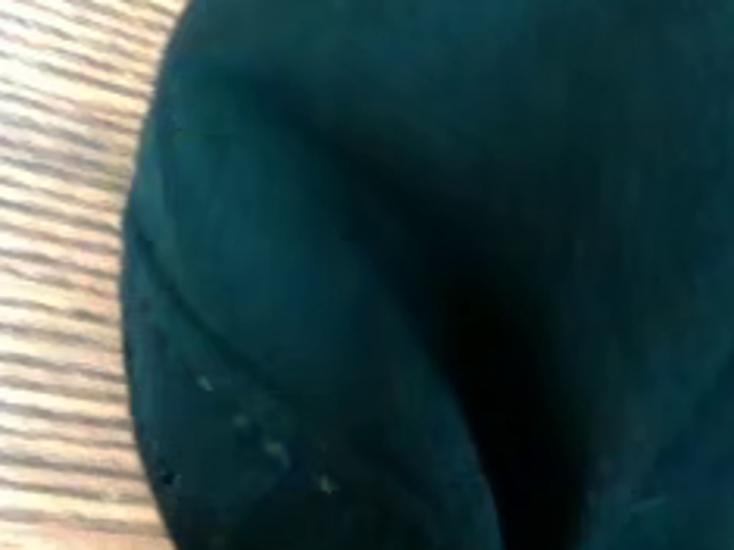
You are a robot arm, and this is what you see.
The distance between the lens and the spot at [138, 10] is 12 cm.
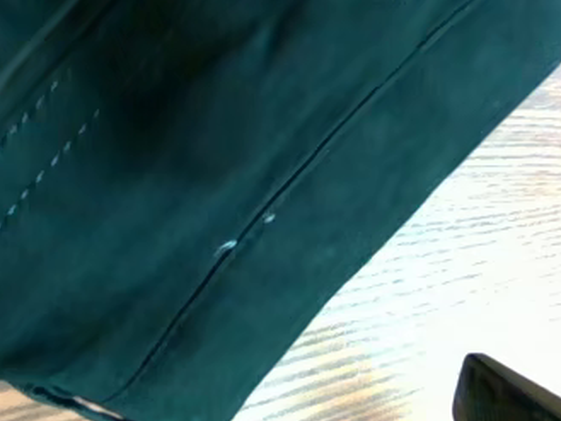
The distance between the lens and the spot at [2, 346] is 11 cm.
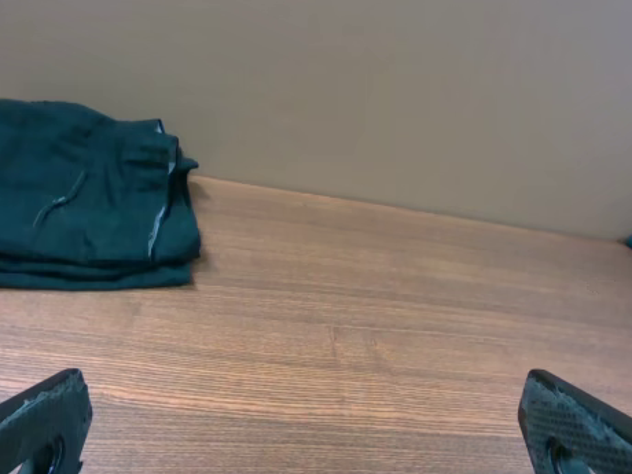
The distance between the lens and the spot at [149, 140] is 48 cm.
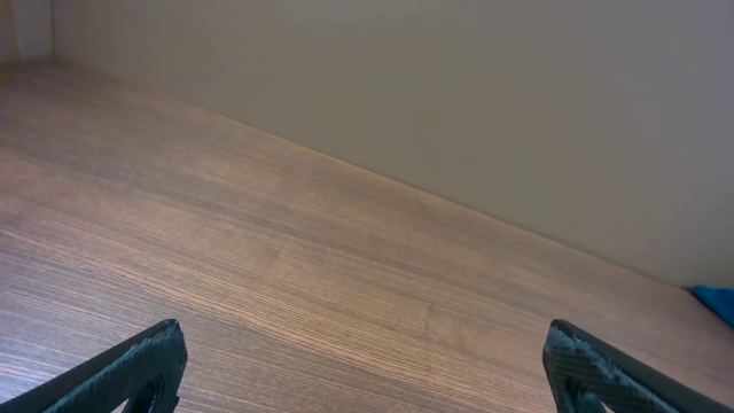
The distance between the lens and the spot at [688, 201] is 59 cm.
